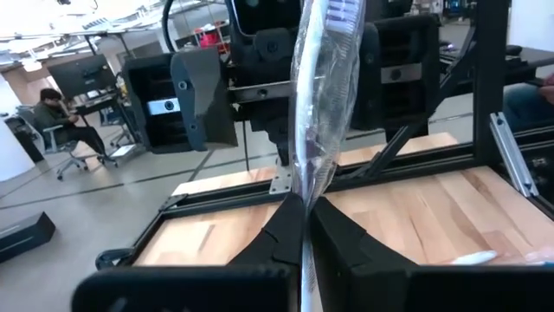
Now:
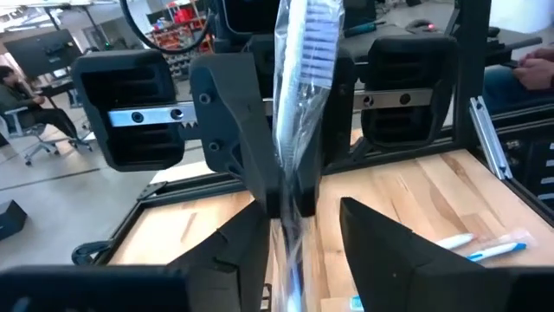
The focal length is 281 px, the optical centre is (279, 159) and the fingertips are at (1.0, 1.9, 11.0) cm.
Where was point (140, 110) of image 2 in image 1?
[171, 99]
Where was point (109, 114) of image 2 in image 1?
[148, 104]
